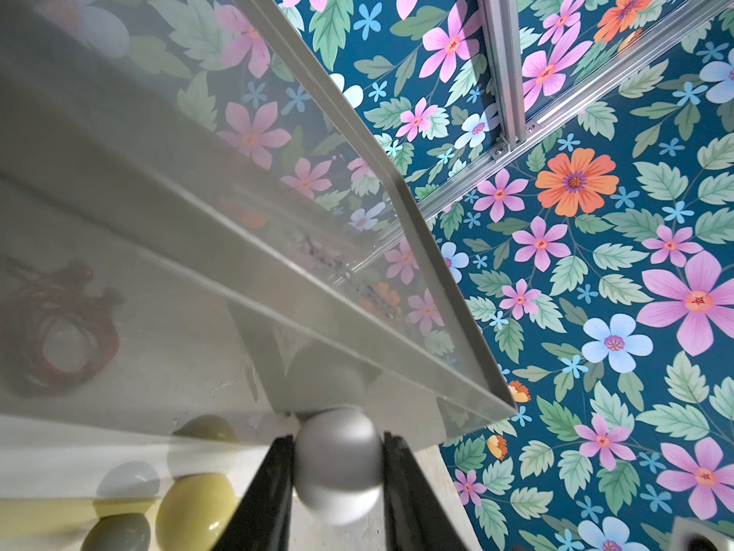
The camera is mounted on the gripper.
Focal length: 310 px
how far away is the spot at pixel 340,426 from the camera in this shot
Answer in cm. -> I'd say 8.4cm.
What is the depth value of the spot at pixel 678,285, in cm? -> About 53.1cm.
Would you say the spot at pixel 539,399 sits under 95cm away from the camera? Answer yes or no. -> Yes
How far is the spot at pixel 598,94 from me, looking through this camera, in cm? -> About 60.4cm.
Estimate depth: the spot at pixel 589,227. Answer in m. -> 0.593m from the camera.
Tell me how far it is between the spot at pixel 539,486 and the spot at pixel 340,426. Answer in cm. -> Just about 66.3cm.
